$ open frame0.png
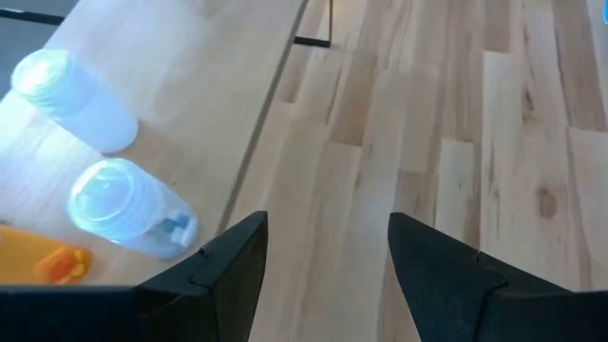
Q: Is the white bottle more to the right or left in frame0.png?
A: left
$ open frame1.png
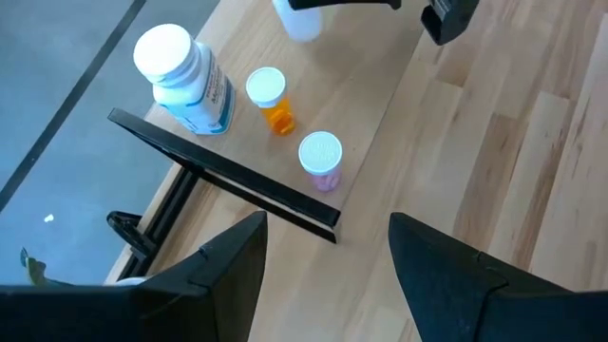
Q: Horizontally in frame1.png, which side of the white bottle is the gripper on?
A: right
